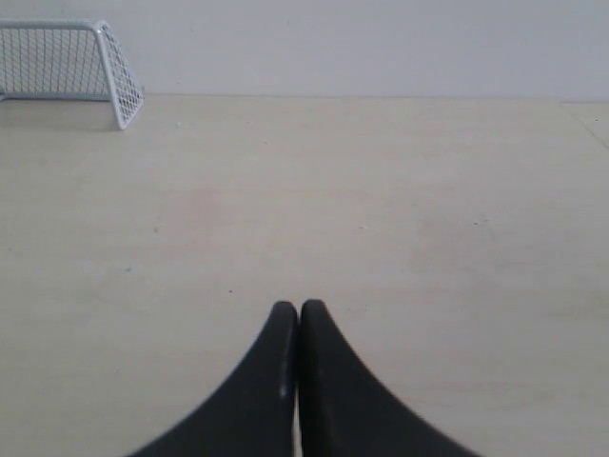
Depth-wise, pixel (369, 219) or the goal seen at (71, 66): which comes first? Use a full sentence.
In the depth comparison of pixel (369, 219) and the goal seen at (71, 66), the closer one is pixel (369, 219).
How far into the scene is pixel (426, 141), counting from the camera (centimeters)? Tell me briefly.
Looking through the camera, pixel (426, 141) is about 56.0 cm away.
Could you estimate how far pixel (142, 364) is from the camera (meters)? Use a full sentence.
Seen from the camera, pixel (142, 364) lies at a depth of 0.300 m.
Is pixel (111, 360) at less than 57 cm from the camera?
Yep
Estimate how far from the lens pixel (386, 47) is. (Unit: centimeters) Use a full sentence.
From where the picture was taken, pixel (386, 47) is about 62.7 cm away.
